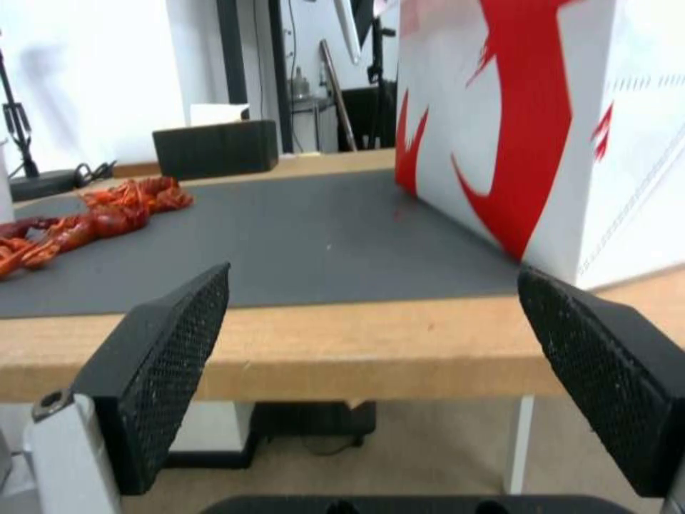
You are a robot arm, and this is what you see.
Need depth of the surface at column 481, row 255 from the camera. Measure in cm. It's roughly 28.2 cm from the lens.
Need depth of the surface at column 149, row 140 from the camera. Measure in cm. It's roughly 81.9 cm from the lens.
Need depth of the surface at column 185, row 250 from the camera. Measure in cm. It's roughly 35.8 cm from the lens.
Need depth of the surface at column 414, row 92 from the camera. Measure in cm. It's roughly 35.8 cm from the lens.
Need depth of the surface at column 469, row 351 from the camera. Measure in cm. It's roughly 18.9 cm from the lens.
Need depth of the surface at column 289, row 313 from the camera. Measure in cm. It's roughly 24.1 cm from the lens.
